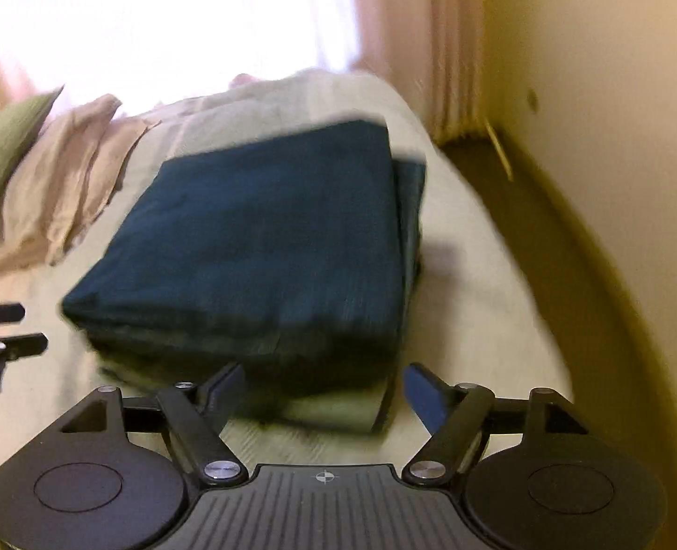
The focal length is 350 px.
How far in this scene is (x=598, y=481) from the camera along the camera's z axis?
0.04 metres

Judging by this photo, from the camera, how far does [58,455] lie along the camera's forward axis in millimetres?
46

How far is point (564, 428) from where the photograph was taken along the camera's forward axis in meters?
0.07

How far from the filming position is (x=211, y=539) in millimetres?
39

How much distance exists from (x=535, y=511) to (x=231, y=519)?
50 mm

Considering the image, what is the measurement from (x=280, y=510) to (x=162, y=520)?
0.065 ft

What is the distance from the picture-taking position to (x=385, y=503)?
0.05 metres

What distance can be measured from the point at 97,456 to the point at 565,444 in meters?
0.10

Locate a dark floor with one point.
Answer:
(559, 252)

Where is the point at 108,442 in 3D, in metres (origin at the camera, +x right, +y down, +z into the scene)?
(-0.047, 0.034, 0.054)

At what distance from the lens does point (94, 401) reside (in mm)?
71

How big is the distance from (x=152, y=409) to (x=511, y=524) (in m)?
0.09

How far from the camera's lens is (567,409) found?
74 millimetres

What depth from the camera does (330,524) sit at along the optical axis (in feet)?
0.14

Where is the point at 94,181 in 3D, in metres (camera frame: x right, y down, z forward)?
(-0.537, -0.212, 0.613)
